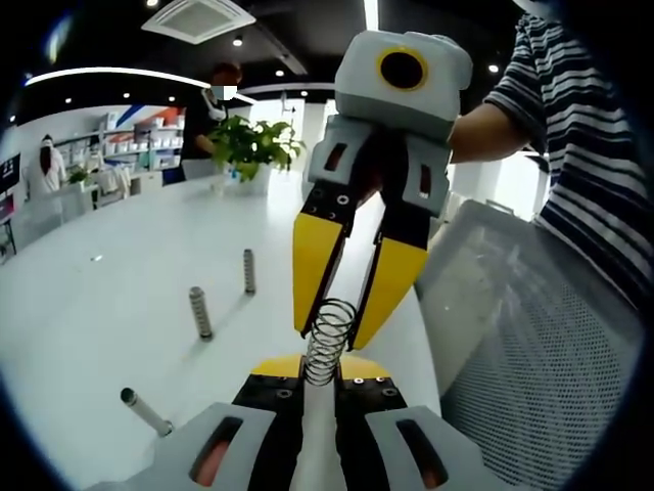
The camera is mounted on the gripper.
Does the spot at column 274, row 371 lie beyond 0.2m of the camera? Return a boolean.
false
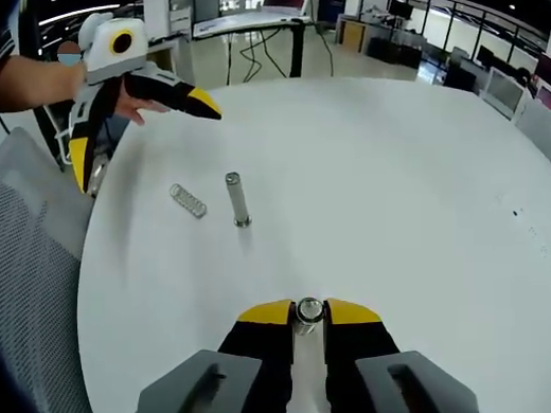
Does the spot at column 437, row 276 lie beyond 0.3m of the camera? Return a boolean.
false
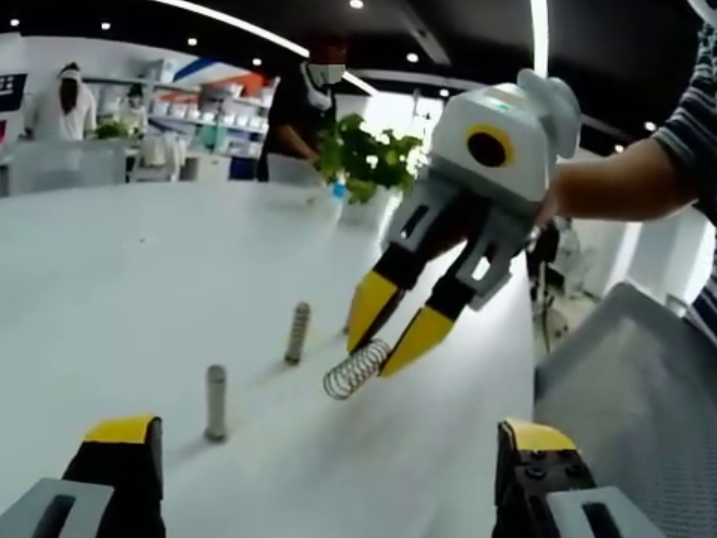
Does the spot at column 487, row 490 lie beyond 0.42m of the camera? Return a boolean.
false
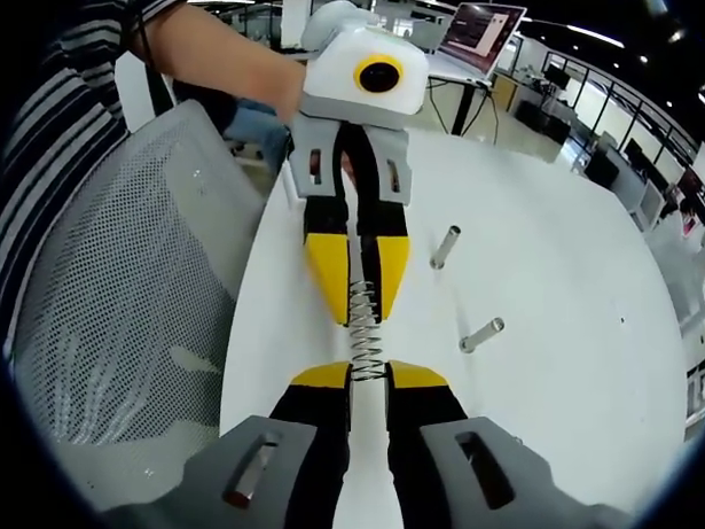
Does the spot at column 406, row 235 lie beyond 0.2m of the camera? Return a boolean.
false
